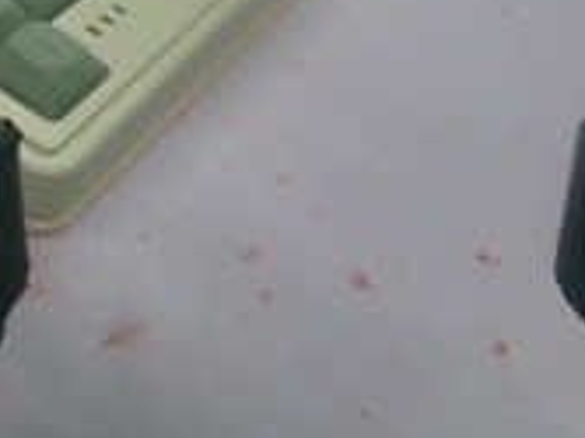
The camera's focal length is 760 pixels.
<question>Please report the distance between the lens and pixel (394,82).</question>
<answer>approx. 9.3 inches</answer>
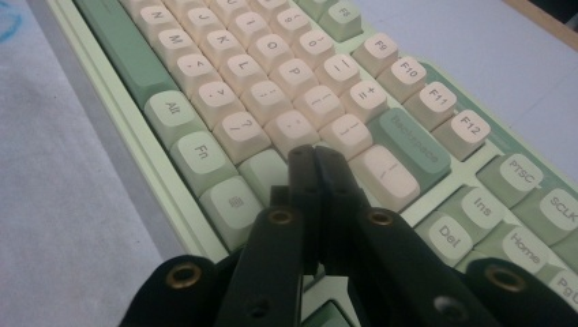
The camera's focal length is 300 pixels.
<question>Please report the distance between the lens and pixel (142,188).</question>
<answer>approx. 5.0 inches</answer>
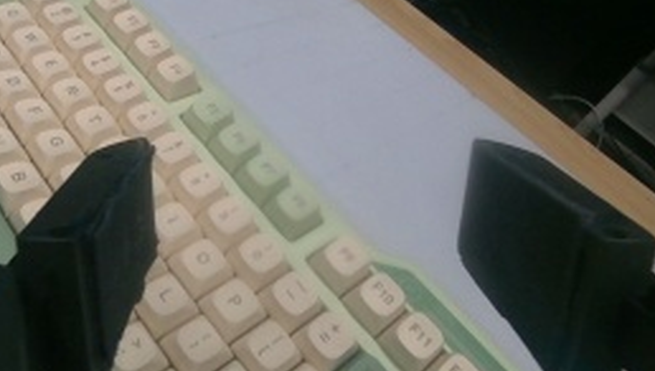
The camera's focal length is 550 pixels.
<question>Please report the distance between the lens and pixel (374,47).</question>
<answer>approx. 15.9 inches</answer>
